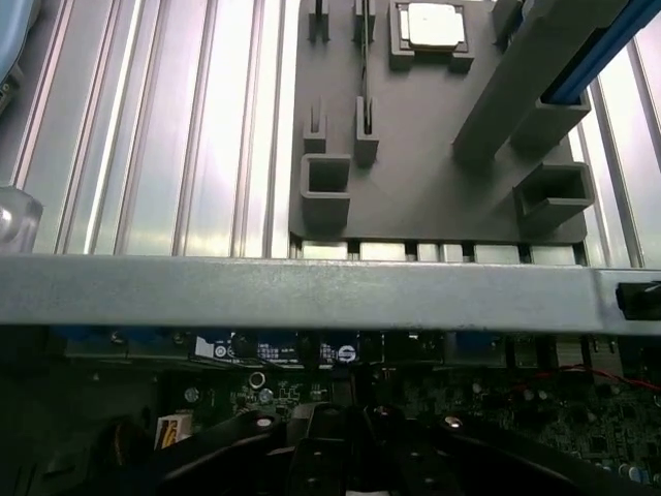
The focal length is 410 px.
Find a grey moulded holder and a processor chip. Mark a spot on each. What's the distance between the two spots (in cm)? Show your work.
Grey moulded holder: pixel (324, 171), depth: about 26.2 cm
Processor chip: pixel (435, 25), depth: about 32.0 cm
Offset in the image plane: about 15.5 cm
Depth offset = 32.0 - 26.2 = 5.8 cm
Straight-line distance = sqrt(offset in the image plane^2 + depth offset^2) = sqrt(15.5^2 + 5.8^2) = 16.5 cm
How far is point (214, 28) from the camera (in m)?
0.34
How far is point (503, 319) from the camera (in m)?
0.10
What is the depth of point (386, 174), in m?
0.30
